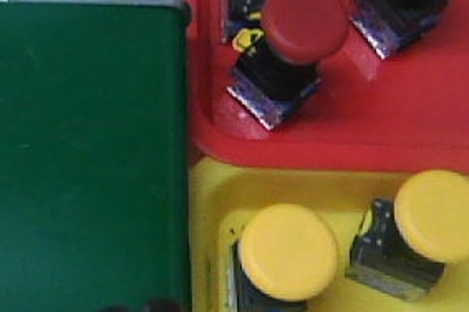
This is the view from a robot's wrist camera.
(1) Ignore everything else; how wide is the yellow button near 289,248? Tell me briefly.
Solution: The real-world width of the yellow button near 289,248 is close to 0.037 m.
(2) Give me the range from the camera to the yellow button near 289,248. Tell me briefly.
Solution: The yellow button near 289,248 appears at a camera distance of 0.308 m.
